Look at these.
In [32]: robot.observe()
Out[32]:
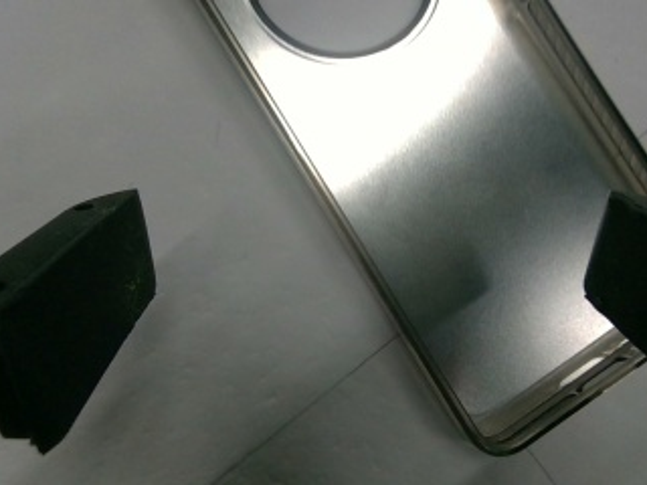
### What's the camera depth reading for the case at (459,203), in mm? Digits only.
115

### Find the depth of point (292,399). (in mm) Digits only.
109

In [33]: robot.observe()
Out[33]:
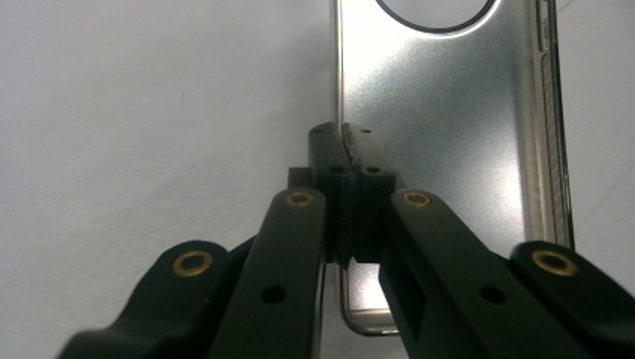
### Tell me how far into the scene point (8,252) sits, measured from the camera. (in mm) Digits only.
116

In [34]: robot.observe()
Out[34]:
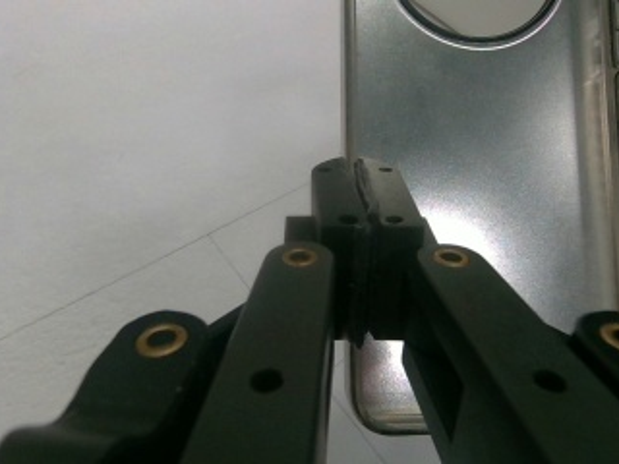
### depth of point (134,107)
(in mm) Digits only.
264

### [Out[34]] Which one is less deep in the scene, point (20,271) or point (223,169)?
point (20,271)

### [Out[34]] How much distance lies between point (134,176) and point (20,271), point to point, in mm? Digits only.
72

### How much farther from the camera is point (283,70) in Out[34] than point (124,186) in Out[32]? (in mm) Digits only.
199

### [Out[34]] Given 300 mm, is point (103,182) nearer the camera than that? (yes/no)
Yes.

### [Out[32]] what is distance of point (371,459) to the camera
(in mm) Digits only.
108

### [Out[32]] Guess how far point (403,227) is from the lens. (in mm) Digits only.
114

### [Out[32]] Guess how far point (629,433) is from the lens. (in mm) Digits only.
110

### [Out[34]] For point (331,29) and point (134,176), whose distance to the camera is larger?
point (331,29)

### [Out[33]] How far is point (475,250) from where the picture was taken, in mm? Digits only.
63

